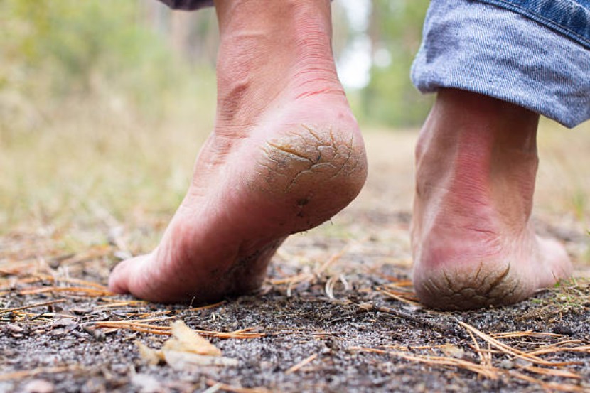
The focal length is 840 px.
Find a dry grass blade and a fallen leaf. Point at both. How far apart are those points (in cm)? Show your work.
Dry grass blade: at (168, 330), depth: about 45.3 cm
Fallen leaf: at (185, 350), depth: about 40.5 cm
Difference in the image plane: about 1.6 cm
Depth difference = 45.3 - 40.5 = 4.8 cm
Total distance = sqrt(difference in the image plane^2 + depth difference^2) = sqrt(1.6^2 + 4.8^2) = 5.1 cm
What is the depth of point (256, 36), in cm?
49.5
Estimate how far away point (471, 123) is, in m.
0.519
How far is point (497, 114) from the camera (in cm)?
51.7
